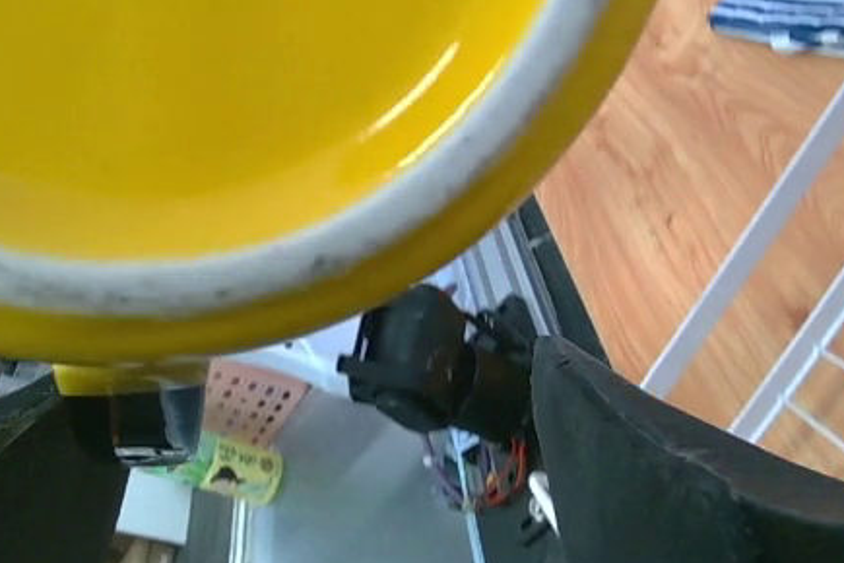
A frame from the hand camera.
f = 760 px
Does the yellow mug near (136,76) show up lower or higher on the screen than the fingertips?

Higher.

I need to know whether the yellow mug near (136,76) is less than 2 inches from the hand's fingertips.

No.

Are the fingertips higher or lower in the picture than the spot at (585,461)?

Higher.

